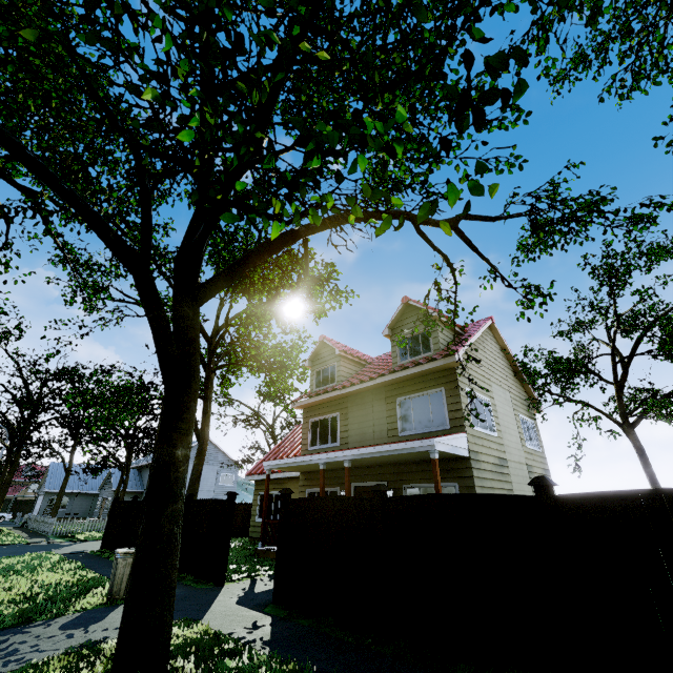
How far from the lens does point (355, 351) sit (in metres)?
17.3

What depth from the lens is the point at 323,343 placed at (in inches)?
671

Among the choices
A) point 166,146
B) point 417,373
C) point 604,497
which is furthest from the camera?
point 417,373

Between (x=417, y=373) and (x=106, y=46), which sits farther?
(x=417, y=373)

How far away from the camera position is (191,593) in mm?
8102

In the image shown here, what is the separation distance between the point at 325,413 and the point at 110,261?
11.7 m

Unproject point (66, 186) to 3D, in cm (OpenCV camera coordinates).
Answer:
(-425, -236, 530)

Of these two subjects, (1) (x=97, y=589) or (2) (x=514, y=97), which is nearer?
(2) (x=514, y=97)

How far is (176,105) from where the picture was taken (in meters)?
3.28

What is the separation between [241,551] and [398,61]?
15.4 metres

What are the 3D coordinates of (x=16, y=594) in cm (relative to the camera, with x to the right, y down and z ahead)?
(-746, 602, 784)

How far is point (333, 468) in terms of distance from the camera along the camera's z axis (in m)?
13.5

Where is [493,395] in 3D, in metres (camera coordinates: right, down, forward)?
(6.17, 2.33, 13.20)

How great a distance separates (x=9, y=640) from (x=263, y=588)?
4.76 meters

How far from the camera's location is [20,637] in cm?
562

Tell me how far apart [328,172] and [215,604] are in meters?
13.8

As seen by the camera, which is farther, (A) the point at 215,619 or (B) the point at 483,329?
(B) the point at 483,329

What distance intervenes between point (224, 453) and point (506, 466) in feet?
131

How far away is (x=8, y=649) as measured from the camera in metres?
5.20

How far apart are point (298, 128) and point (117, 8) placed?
1288 mm

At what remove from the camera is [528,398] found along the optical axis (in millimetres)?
15328

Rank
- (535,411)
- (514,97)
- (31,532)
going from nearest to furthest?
(514,97) → (535,411) → (31,532)

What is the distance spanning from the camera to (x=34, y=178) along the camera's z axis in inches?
573
